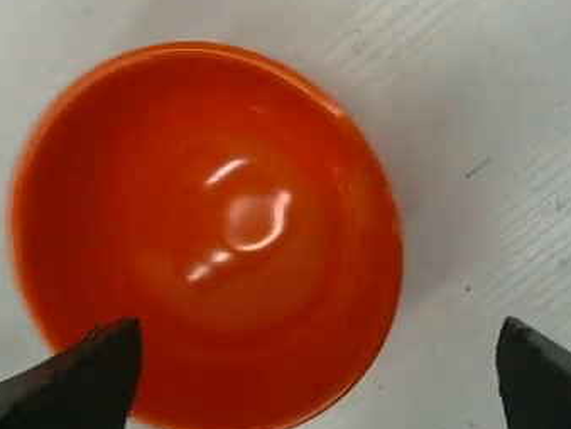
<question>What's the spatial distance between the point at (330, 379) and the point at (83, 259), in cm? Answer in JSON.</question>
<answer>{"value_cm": 8.1}</answer>
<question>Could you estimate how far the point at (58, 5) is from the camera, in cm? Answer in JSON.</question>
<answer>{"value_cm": 23.5}</answer>
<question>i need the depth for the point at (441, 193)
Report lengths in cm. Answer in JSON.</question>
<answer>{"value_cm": 21.8}</answer>
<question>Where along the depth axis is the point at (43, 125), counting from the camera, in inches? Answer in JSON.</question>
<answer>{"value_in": 7.1}</answer>
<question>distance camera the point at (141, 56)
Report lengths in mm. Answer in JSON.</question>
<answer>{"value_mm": 172}</answer>
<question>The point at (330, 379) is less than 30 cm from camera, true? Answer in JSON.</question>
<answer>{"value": true}</answer>
